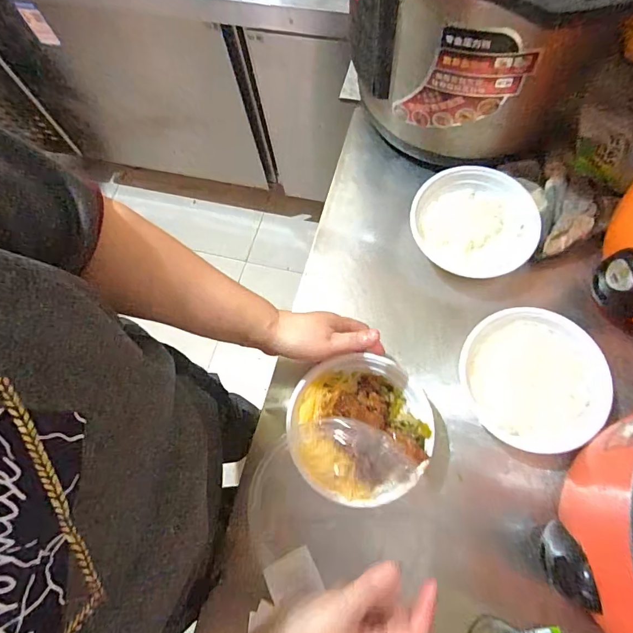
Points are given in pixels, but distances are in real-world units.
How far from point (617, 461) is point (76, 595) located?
0.48 m

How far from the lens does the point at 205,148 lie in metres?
1.20

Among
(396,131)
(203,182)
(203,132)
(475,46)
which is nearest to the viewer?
(475,46)

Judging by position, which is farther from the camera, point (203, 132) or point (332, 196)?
point (203, 132)

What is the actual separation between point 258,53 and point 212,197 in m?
0.68

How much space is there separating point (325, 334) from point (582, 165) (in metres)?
0.42

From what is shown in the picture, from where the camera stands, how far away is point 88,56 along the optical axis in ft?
3.24

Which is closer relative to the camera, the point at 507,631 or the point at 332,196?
the point at 507,631

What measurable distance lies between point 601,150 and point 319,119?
60.3cm

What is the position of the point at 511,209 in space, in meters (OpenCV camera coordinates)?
(0.256, -0.141, 0.553)

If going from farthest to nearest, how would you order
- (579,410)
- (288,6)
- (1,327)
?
(288,6)
(579,410)
(1,327)

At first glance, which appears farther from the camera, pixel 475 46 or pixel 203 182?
pixel 203 182

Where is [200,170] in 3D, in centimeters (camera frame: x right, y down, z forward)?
(-35.2, -44.3, 128.2)

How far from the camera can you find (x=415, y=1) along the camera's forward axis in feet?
1.39

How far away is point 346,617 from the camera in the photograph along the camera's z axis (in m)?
0.32

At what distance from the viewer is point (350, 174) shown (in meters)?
0.64

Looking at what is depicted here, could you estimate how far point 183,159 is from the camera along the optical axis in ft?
4.09

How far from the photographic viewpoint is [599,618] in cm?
42.3

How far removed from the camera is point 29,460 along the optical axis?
0.664ft

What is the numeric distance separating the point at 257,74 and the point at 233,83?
0.09m

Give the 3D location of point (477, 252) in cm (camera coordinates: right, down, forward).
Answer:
(21.4, -8.6, 56.4)

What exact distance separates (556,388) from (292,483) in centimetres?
32.6

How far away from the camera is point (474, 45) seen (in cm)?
42.6
